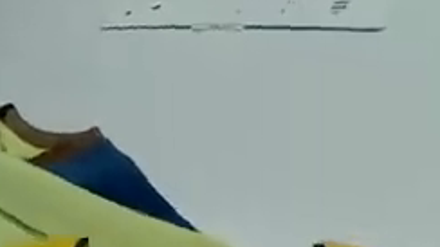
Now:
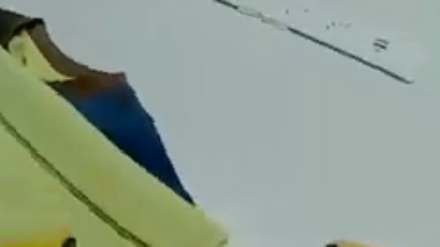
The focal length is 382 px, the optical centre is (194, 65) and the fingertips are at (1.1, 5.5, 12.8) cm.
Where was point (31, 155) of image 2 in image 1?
[23, 230]
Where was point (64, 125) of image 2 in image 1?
[47, 193]
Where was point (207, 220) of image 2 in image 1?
[204, 241]
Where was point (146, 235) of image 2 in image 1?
out of view
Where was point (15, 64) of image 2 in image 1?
out of view
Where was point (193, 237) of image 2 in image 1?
out of view
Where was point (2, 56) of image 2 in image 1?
out of view
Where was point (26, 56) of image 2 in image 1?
[4, 143]
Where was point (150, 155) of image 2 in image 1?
[136, 195]
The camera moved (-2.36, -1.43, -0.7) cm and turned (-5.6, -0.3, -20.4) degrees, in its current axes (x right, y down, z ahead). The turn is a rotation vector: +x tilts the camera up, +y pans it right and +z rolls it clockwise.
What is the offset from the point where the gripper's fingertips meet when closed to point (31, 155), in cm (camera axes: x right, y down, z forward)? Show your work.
Same point in image 1: (23, 230)
Lens distortion: too large to triangulate
Estimated depth ≈ 19.5 cm
Right of the camera ≈ -9.1 cm
Down from the camera ≈ 5.0 cm
Offset = (right, down, depth) - fingertips = (-9.1, 5.0, 19.5) - (1.1, 5.5, 12.8) = (-10.2, -0.5, 6.7) cm
Would closing now pinch that exact spot? no
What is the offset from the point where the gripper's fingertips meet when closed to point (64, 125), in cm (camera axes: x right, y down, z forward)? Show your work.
Same point in image 1: (47, 193)
Lens distortion: too large to triangulate
Estimated depth ≈ 21.5 cm
Right of the camera ≈ -7.7 cm
Down from the camera ≈ 3.5 cm
Offset = (right, down, depth) - fingertips = (-7.7, 3.5, 21.5) - (1.1, 5.5, 12.8) = (-8.8, -2.0, 8.7) cm
Would closing now pinch that exact spot? no
